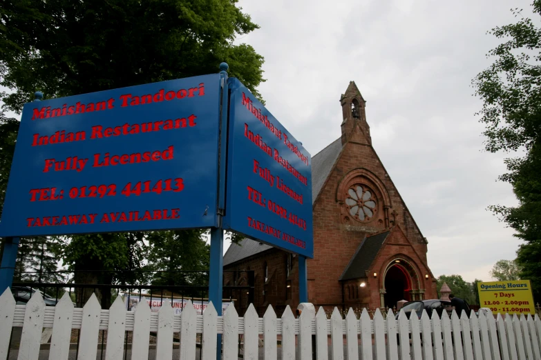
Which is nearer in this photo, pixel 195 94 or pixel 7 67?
pixel 195 94

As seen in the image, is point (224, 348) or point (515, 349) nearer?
point (224, 348)

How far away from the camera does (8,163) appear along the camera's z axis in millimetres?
15680

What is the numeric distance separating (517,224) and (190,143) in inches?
932

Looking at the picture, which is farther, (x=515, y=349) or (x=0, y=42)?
(x=0, y=42)

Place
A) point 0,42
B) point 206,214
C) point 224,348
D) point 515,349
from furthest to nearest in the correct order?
point 0,42
point 515,349
point 206,214
point 224,348

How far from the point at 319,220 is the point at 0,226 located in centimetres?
2117

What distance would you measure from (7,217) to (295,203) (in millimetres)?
4119

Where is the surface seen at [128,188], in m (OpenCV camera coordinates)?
(-1.68, 0.10, 4.57)

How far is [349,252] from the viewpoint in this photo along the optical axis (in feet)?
82.6

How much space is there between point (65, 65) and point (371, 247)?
62.7 feet

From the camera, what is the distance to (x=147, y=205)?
14.6 ft

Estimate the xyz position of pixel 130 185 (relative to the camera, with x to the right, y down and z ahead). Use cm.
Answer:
(-166, 6, 458)

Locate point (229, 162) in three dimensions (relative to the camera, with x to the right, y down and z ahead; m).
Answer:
(-0.48, -0.21, 4.50)

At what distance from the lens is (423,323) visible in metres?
4.92

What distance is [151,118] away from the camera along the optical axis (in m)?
4.84

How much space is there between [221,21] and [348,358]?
47.4 ft

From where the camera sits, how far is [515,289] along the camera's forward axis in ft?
62.1

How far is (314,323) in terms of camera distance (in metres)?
4.17

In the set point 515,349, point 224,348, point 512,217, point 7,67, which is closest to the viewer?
point 224,348

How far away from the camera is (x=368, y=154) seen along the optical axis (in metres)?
28.6

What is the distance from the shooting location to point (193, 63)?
16156mm

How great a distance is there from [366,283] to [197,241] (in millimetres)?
9733
